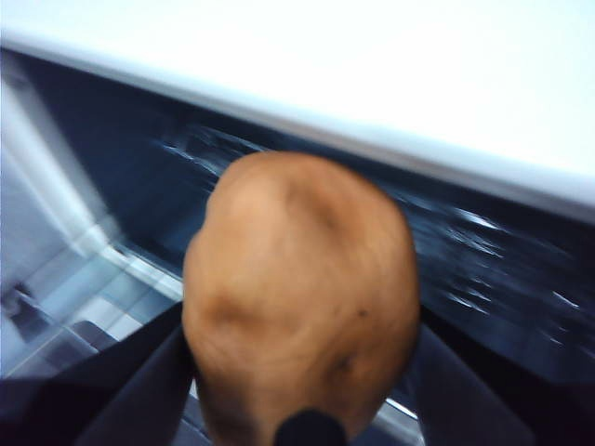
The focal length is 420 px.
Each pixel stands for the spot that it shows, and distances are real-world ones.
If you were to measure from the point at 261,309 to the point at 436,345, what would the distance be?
0.046 m

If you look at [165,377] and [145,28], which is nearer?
[165,377]

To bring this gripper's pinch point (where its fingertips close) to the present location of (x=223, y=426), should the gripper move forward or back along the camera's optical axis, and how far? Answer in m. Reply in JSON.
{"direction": "back", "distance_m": 0.036}

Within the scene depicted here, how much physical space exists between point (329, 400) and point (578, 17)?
9.6 centimetres

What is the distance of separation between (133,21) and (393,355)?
12.1 cm

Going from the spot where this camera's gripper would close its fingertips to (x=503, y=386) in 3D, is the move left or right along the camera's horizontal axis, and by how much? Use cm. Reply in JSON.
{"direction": "right", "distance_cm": 3.8}

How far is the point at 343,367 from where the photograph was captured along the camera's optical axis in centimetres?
8.9

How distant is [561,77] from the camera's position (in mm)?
88

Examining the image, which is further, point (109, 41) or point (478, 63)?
point (109, 41)

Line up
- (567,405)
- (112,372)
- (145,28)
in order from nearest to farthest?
(567,405) < (112,372) < (145,28)

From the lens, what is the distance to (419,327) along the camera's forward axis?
0.109 metres

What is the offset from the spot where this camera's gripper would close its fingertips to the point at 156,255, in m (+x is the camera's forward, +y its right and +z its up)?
(0.154, -0.101, 0.002)

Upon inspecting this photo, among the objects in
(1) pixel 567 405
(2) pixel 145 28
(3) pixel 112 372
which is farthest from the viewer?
(2) pixel 145 28

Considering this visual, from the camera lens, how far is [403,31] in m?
0.099

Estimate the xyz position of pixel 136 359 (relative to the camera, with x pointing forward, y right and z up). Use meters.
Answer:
(0.087, -0.035, -0.029)

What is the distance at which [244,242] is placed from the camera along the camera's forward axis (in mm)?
86

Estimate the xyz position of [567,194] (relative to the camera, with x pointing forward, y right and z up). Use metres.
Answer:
(0.091, 0.056, 0.006)

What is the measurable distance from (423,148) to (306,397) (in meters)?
0.062

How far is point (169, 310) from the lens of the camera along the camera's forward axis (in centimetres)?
11.2

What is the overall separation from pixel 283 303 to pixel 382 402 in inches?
1.72

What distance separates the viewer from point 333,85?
0.105 meters

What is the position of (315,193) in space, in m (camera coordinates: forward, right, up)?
(0.094, 0.002, 0.006)

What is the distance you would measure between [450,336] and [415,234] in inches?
7.25

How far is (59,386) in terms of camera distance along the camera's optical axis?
0.062 metres

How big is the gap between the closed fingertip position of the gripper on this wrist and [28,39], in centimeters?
13.2

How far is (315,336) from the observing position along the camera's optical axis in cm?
8.3

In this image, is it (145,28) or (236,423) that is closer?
(236,423)
